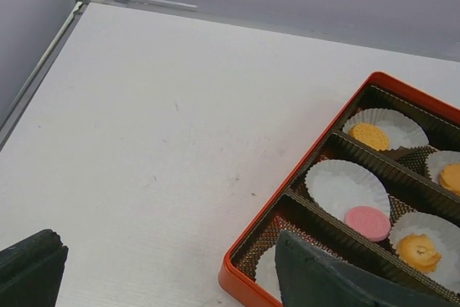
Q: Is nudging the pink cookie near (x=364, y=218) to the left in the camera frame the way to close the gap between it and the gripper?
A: Yes.
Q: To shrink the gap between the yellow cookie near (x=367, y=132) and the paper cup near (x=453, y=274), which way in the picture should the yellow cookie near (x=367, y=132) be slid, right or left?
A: Right.
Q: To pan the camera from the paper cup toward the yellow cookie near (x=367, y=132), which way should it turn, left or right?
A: Left.
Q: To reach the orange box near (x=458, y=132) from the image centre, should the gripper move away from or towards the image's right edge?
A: Towards.
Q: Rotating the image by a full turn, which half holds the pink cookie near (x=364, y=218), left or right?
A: Right.
